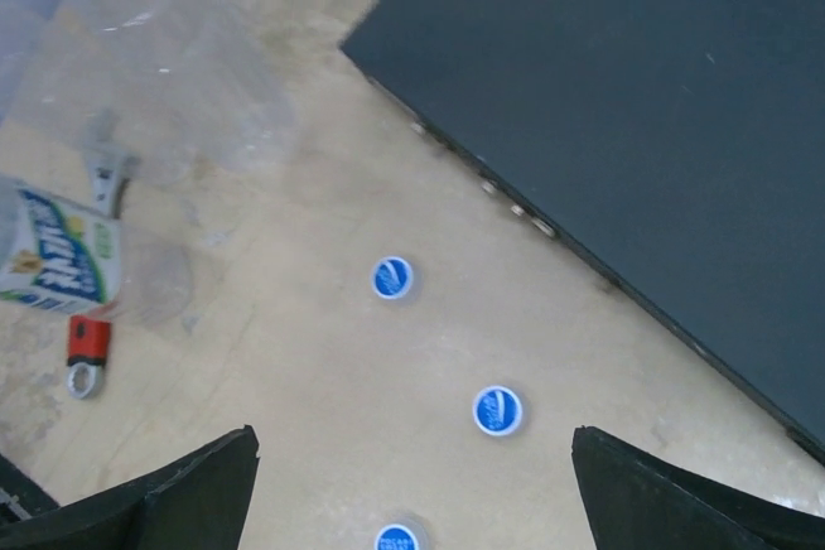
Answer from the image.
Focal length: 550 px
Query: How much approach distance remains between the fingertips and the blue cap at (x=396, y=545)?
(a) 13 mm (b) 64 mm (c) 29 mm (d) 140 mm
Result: (b)
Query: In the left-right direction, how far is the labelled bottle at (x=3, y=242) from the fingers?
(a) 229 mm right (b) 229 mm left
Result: (b)
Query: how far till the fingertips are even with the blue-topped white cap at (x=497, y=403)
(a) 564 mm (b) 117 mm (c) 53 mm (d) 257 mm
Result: (b)
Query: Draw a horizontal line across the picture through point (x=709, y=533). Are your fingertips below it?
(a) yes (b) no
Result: (b)
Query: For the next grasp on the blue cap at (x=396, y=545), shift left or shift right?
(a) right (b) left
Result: (b)
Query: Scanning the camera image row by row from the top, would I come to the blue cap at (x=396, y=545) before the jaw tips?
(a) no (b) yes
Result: (a)
